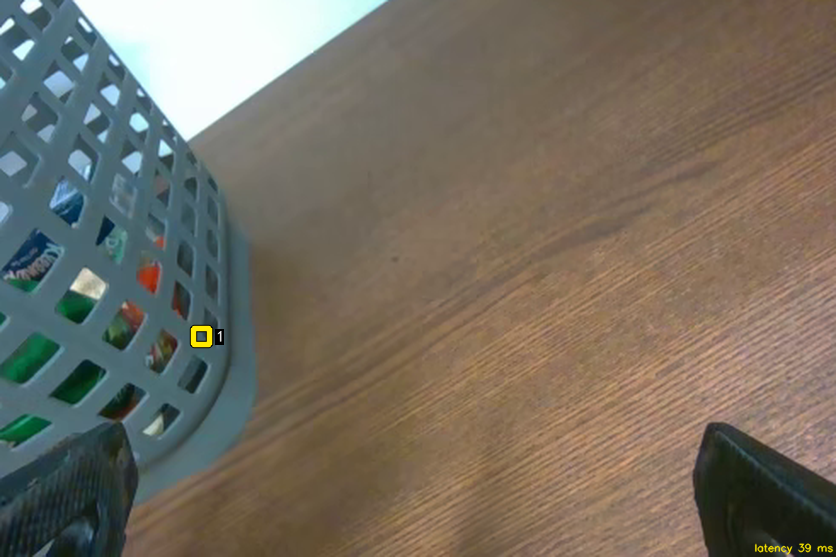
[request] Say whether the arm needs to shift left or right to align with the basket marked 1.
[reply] Left
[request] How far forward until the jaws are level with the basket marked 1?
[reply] 0.164 m
